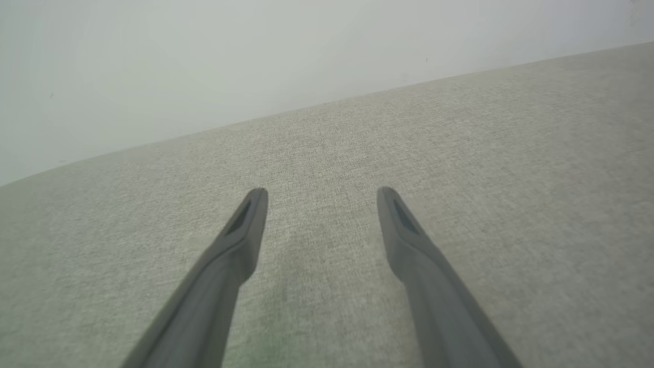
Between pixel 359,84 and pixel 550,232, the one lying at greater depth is pixel 359,84.
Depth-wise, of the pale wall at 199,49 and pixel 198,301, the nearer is pixel 198,301.
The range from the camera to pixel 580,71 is 24.1 centimeters.
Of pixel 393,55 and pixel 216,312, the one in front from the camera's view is pixel 216,312.
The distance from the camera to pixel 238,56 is 35.2 centimeters.
